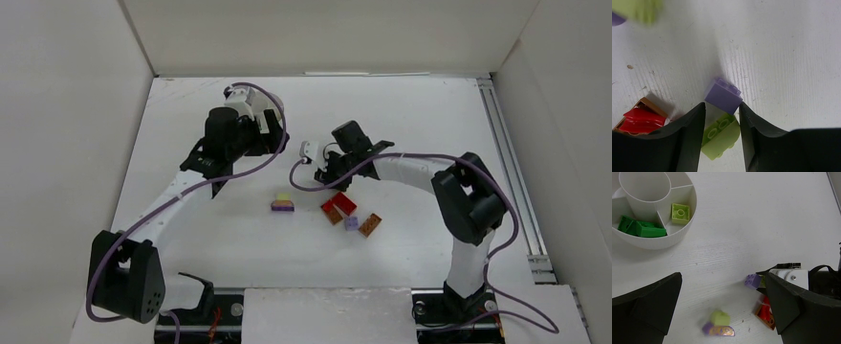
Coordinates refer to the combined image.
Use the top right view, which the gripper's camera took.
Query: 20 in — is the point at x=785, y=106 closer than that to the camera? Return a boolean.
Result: true
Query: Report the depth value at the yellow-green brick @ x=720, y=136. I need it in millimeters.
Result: The yellow-green brick @ x=720, y=136 sits about 135 mm away.
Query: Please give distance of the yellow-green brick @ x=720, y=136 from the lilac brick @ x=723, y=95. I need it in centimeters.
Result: My estimate is 3.9 cm.
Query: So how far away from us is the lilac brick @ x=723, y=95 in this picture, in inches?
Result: Looks like 5.2 in.
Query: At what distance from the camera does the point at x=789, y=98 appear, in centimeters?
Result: Estimated at 17.7 cm.
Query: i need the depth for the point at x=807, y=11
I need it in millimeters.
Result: Maybe 156 mm.
